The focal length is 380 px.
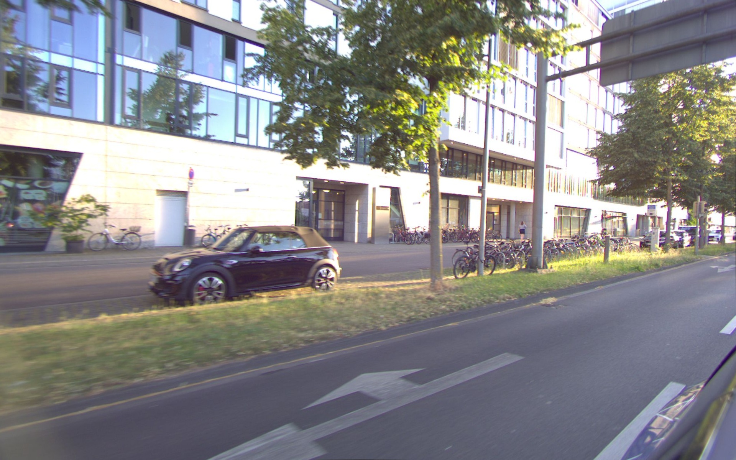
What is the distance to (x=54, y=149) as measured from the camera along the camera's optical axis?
14240 mm

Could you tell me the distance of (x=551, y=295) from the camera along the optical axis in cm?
843

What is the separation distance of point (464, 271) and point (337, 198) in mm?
15620

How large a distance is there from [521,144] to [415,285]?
88.8 ft

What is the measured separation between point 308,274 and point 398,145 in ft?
13.0

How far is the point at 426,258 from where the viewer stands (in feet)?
53.7

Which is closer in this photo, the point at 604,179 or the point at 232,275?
the point at 232,275

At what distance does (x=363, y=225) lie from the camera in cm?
2441

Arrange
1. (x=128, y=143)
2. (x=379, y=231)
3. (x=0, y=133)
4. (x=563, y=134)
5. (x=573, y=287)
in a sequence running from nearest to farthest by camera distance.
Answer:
(x=573, y=287)
(x=0, y=133)
(x=128, y=143)
(x=379, y=231)
(x=563, y=134)

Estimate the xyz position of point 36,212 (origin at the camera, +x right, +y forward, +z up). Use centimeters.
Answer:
(-1099, 1282, 41)

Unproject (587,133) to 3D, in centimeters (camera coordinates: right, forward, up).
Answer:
(2696, 4561, 1057)

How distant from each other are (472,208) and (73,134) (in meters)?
26.5

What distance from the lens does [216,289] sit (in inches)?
274

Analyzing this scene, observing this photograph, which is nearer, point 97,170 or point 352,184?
point 97,170

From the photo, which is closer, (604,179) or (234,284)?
(234,284)

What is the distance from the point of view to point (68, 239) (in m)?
13.3

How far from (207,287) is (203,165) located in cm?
1236

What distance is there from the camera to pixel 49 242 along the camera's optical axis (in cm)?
1417

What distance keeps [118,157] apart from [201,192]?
3.43 meters

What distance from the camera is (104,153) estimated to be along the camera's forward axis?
598 inches

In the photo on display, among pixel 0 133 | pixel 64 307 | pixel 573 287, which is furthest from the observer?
pixel 0 133

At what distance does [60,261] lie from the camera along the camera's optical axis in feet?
39.1

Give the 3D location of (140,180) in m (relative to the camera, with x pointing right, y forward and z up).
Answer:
(-9.36, 16.01, 1.81)
